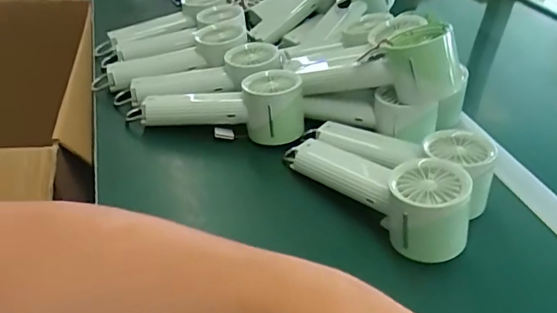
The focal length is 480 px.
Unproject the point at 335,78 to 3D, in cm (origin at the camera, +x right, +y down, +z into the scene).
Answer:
(6.0, -8.2, 51.1)

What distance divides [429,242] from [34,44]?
35.68 inches

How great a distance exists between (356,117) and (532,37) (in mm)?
751

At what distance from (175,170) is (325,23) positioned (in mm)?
304

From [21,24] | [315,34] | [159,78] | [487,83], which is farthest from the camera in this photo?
[487,83]

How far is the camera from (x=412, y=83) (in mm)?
463

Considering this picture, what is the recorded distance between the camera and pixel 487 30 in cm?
111.5

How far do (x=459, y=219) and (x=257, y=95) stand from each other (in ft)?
0.76

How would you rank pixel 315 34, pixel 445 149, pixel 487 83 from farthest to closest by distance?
pixel 487 83
pixel 315 34
pixel 445 149

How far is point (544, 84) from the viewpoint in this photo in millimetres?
1044

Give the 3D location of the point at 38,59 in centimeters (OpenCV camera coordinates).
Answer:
(-49.6, -20.1, 100.2)

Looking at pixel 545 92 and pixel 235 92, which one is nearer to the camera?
pixel 235 92

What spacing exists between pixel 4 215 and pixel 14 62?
0.83 metres

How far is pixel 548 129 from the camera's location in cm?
103.4

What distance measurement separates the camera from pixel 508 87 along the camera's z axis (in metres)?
1.12

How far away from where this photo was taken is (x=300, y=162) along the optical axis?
18.90 inches

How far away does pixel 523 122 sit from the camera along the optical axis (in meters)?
1.09

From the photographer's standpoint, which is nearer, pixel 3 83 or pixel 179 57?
pixel 179 57

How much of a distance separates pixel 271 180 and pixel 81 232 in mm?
255

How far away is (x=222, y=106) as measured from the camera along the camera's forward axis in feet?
1.70

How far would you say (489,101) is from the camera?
3.811 ft

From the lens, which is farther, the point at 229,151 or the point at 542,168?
the point at 542,168

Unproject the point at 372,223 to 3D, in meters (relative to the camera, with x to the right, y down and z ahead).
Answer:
(0.092, 0.065, 0.471)
